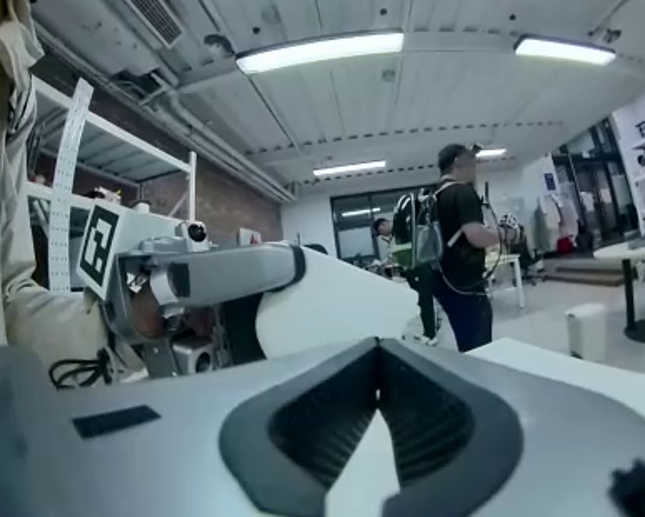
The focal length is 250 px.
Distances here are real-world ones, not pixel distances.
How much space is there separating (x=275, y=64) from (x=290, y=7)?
45.6 cm

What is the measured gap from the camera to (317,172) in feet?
12.526

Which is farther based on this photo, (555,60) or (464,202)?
(555,60)

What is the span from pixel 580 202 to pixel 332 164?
5293 mm

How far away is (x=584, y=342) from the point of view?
1107 mm

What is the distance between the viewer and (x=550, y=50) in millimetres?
1021

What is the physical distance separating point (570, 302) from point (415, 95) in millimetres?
3348

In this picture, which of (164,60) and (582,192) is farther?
(582,192)

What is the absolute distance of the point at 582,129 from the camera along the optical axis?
263.5 centimetres

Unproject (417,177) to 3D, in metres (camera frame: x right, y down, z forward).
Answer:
(1.647, -1.407, 4.031)

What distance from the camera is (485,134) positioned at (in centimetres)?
312.2

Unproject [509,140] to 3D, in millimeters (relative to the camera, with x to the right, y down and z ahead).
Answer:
(3185, -1975, 3251)

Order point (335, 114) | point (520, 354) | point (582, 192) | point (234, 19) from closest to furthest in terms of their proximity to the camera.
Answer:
point (520, 354), point (234, 19), point (335, 114), point (582, 192)

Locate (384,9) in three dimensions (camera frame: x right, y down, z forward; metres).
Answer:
(0.360, -1.820, 1.268)

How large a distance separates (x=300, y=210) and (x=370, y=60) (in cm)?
292.6

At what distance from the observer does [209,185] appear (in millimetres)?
3004

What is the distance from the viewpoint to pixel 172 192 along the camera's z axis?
2.392 meters

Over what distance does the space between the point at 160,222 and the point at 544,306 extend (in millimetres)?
4127

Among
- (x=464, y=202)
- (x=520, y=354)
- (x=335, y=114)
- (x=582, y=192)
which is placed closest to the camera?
(x=520, y=354)

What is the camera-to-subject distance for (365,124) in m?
3.021

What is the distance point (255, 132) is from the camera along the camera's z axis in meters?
3.076

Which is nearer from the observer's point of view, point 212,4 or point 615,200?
point 212,4

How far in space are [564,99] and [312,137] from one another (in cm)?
370.8
